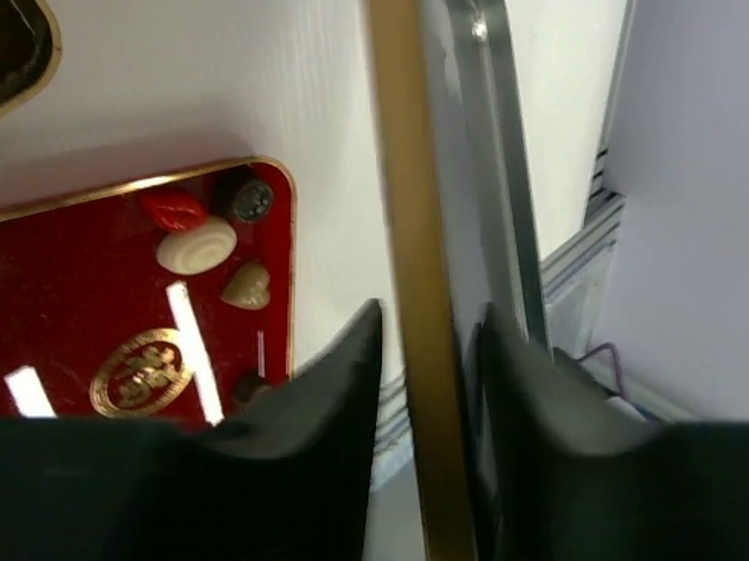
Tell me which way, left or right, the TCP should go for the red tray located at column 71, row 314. left
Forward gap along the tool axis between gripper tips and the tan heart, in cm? 11.0
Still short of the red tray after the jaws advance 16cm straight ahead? No.
